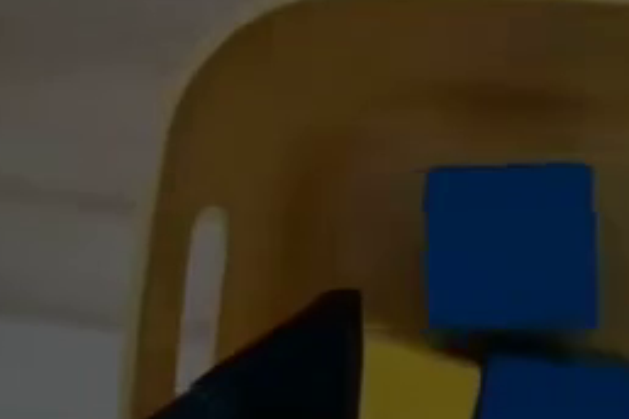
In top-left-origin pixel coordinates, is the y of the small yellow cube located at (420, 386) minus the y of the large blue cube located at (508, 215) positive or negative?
positive
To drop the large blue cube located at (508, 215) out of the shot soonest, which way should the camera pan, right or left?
left
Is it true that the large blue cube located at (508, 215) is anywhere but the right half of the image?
no
